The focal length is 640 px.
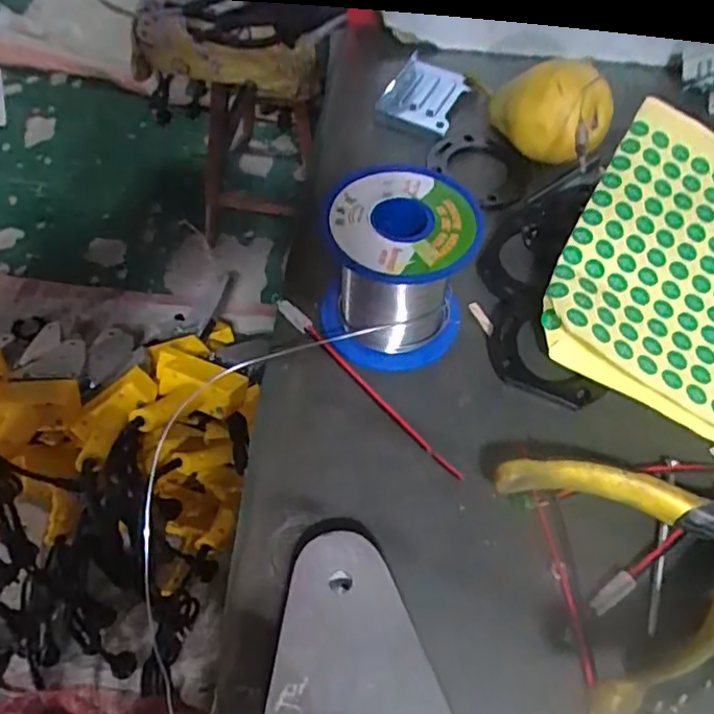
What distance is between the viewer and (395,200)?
0.274m

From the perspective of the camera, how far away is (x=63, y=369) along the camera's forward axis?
3.072ft

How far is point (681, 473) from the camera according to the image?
269 mm

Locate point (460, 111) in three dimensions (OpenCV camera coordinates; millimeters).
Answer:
(67, -159, 412)

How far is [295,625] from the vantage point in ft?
0.715

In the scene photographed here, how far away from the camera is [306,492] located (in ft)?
0.851

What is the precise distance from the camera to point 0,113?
1.696m

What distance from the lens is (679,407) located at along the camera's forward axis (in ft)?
0.907

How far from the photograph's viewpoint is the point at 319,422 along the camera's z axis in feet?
0.910

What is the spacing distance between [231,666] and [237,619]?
0.016 meters

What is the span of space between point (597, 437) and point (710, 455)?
0.050m

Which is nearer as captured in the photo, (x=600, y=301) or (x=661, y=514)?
(x=661, y=514)

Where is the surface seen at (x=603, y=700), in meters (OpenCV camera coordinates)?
(0.073, 0.102, 0.189)

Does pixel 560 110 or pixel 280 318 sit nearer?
pixel 280 318

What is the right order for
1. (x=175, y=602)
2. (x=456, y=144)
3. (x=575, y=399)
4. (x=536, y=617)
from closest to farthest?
(x=536, y=617) < (x=575, y=399) < (x=456, y=144) < (x=175, y=602)

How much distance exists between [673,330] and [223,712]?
246mm

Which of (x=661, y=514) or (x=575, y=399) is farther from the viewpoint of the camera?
(x=575, y=399)

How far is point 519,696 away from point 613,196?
22.9 centimetres

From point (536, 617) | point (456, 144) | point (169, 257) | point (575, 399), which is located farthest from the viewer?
point (169, 257)

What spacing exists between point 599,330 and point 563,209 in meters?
0.098

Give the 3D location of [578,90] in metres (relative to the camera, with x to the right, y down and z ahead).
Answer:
(0.119, -0.143, 0.342)

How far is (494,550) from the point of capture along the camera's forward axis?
249 millimetres

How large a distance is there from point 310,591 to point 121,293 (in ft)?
3.803
